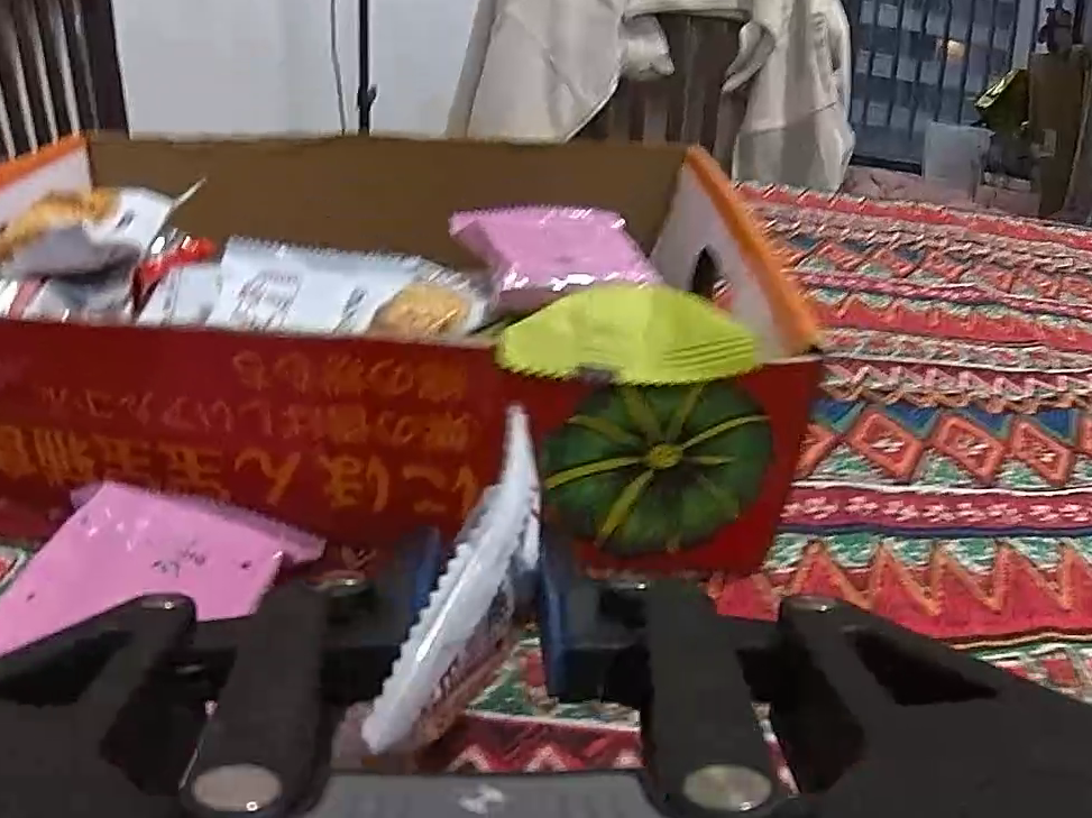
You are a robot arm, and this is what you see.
With the yellow-green packet @ column 631, row 334 as the reference, the pink packet @ column 137, row 570 lies to the left in the picture.
Vertical direction of the yellow-green packet @ column 631, row 334 from the pink packet @ column 137, row 570 in the frame: up
